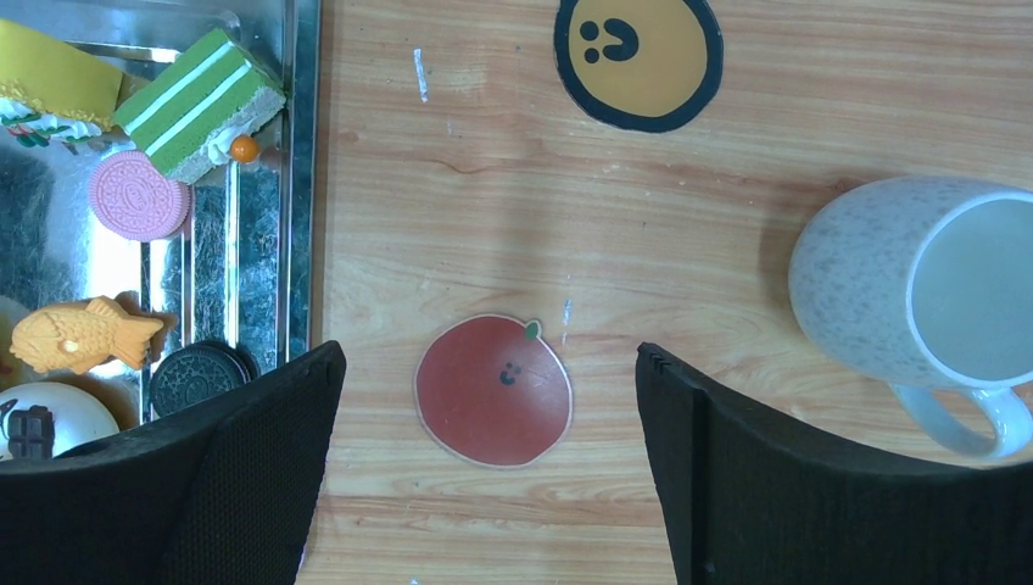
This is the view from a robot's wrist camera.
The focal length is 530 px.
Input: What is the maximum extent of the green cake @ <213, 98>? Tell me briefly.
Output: around 6.4 centimeters
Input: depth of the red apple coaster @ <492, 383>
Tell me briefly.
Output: 28.3 centimeters from the camera.
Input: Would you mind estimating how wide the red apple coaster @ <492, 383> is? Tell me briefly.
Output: I'd put it at 8.1 centimeters.
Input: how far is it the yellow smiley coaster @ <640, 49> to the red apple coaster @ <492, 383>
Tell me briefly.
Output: Around 19.0 centimeters, point to point.
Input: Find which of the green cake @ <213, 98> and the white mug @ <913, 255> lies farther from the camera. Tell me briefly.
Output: Probably the green cake.
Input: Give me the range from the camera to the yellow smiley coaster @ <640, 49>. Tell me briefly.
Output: Roughly 26.7 centimeters from the viewpoint.
